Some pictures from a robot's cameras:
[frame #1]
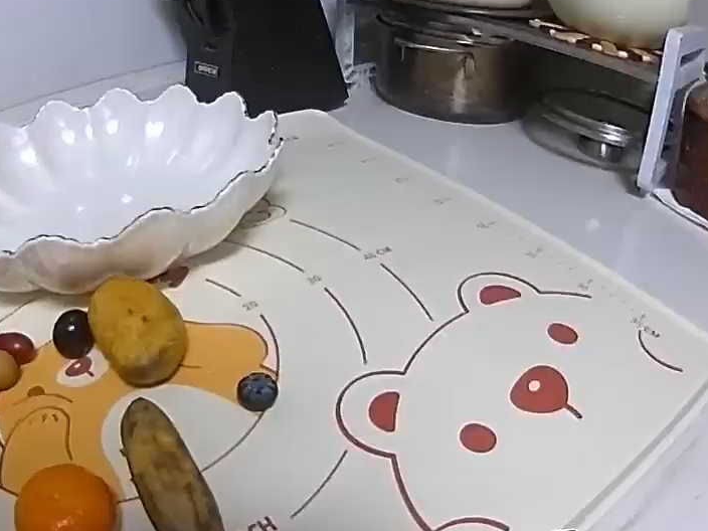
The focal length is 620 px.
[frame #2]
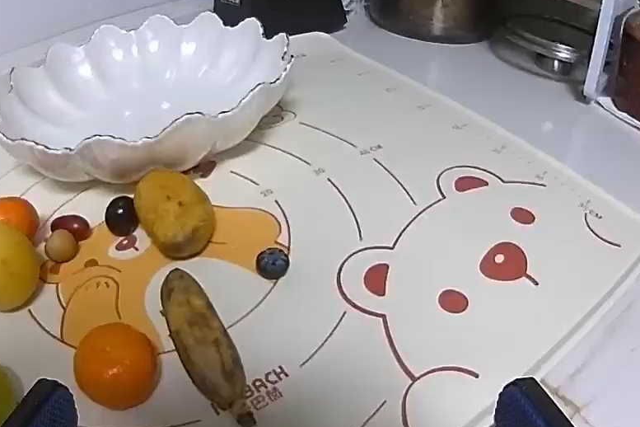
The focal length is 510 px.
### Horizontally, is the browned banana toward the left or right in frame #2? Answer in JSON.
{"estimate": "left"}

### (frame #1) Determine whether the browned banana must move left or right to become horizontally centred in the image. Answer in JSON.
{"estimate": "right"}

